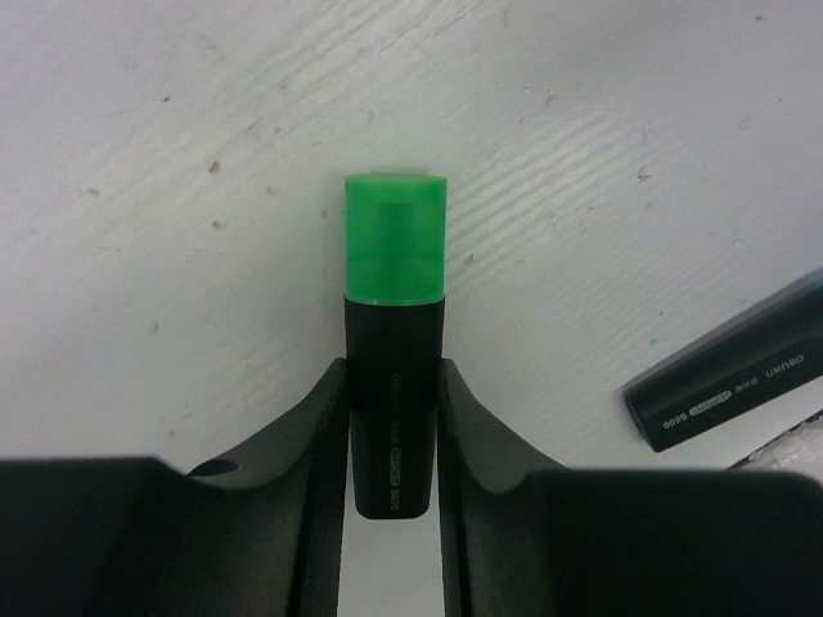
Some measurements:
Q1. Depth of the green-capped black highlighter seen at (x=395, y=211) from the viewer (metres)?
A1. 0.123 metres, roughly.

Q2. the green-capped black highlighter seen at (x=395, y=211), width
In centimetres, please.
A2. Probably around 2.6 centimetres.

